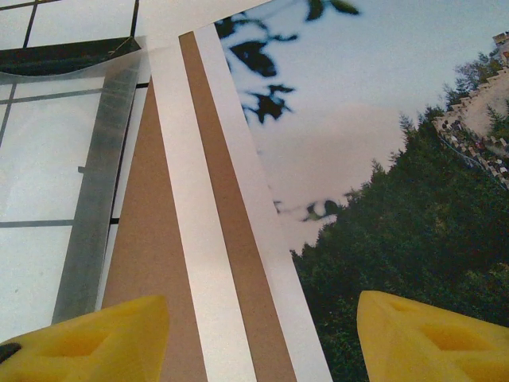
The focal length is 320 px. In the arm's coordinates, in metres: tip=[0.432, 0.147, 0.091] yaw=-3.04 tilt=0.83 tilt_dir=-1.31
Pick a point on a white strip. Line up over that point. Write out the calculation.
White strip: pixel (306, 354)
Where the gripper would land: (286, 310)
Offset right in the image ≈ 0.009 m
Offset up in the image ≈ -0.022 m
Image right, in the arm's axes = (cos(yaw), sin(yaw)) = (cos(-3.04), sin(-3.04)) = (-0.995, -0.101)
Image up, in the arm's axes = (-sin(yaw), cos(yaw)) = (0.101, -0.995)
Move = offset right · image right + offset up · image up = 0.009 · (-0.995, -0.101) + (-0.022) · (0.101, -0.995) = (-0.011, 0.021) m
New position = tip + move = (0.432, 0.147) + (-0.011, 0.021) = (0.421, 0.168) m
Distance to move = √((-0.011)² + 0.021²) = 0.024 m
Already lined up (within 0.02 m)? 0.024 ≥ 0.02, so no
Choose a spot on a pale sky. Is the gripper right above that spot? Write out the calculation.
Pale sky: pixel (370, 67)
Where the gripper would land: (286, 310)
Offset right in the image ≈ 0.060 m
Offset up in the image ≈ 0.141 m
Image right, in the arm's axes = (cos(yaw), sin(yaw)) = (cos(-3.04), sin(-3.04)) = (-0.995, -0.101)
Image up, in the arm's axes = (-sin(yaw), cos(yaw)) = (0.101, -0.995)
Move = offset right · image right + offset up · image up = 0.060 · (-0.995, -0.101) + 0.141 · (0.101, -0.995) = (-0.045, -0.146) m
New position = tip + move = (0.432, 0.147) + (-0.045, -0.146) = (0.387, 0.001) m
Distance to move = √((-0.045)² + (-0.146)²) = 0.153 m
Lined up (within 0.02 m)? 0.153 ≥ 0.02, so no
